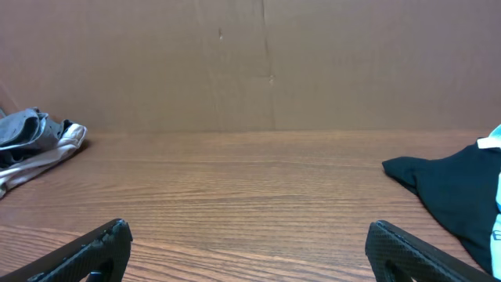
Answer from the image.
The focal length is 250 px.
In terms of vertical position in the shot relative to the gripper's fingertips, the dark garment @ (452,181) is further up.
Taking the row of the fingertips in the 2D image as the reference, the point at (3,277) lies below it.
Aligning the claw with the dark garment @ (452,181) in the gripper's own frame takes 11 in right and 5 in down.
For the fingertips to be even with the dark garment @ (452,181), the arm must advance 9 in.
